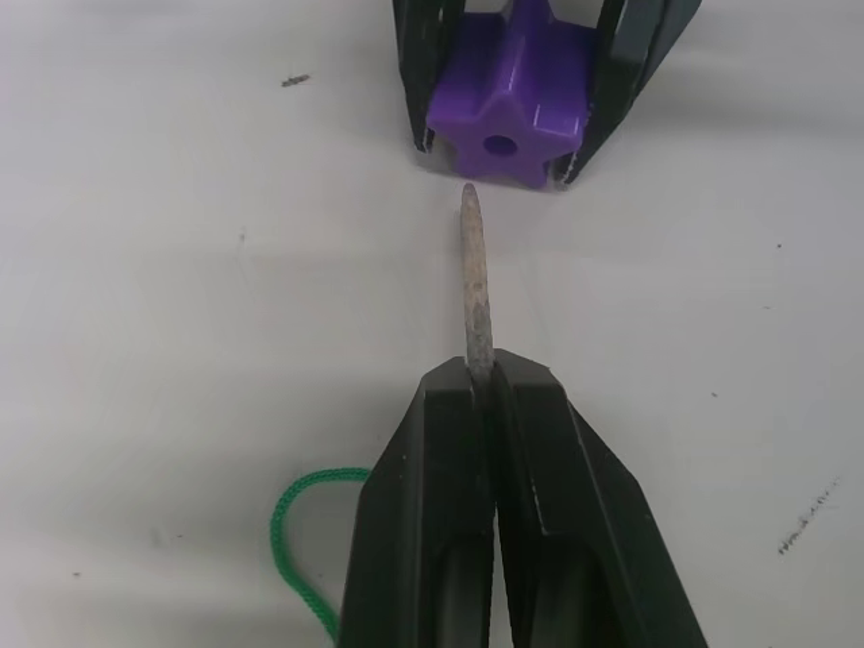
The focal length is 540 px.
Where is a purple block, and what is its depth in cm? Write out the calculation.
Pixel: (508, 104)
Edge pixels: (442, 77), (587, 101)
Size in pixels = √((587 − 442)² + (101 − 77)²) = 147 px
True size ≈ 2.9 cm
Depth = focal length × true size / size in pixels = 540 × 2.9 / 147 = 10.7 cm
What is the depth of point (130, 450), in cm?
10.6
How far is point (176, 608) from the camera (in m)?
0.097
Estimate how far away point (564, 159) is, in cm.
11.2
